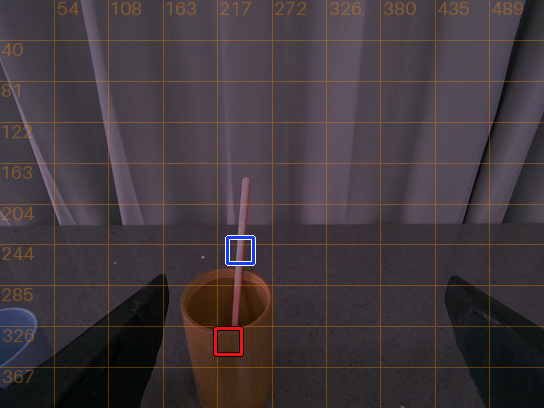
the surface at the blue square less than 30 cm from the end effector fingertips yes
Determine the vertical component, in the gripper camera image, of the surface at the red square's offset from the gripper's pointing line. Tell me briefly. Nudge it 16.2 cm down.
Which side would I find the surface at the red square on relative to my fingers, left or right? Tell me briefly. From what I can see, left.
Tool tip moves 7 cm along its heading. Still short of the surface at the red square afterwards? yes
